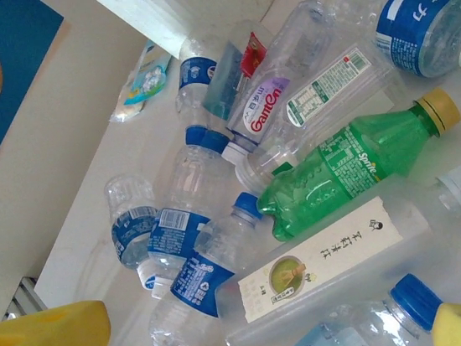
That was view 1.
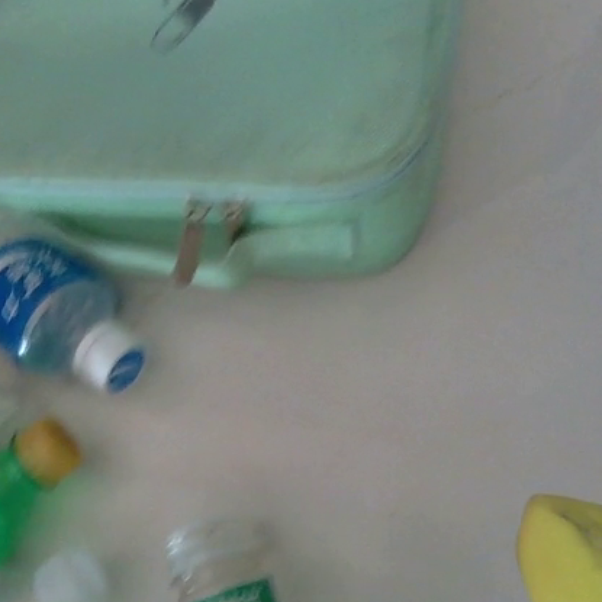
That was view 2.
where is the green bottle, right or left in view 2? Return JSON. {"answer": "left"}
